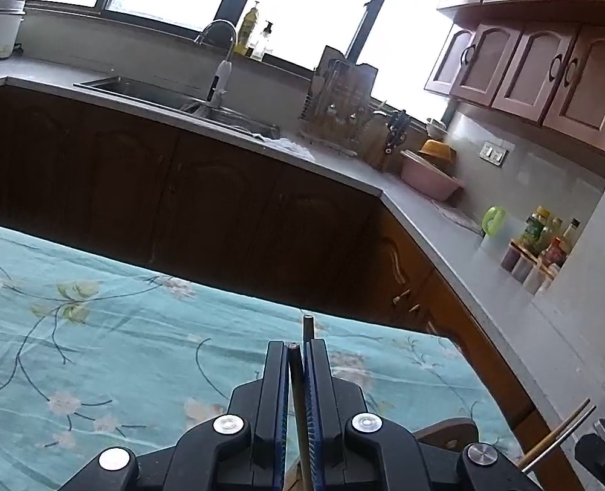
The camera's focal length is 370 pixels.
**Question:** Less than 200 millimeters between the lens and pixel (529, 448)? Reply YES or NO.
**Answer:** NO

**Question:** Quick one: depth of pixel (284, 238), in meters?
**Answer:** 1.340 meters

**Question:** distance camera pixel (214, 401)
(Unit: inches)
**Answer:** 13.0 inches

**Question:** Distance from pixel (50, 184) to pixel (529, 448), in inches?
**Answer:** 60.5 inches

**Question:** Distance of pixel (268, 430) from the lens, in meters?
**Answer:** 0.077 meters

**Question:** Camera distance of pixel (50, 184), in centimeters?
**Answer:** 109.4 centimeters

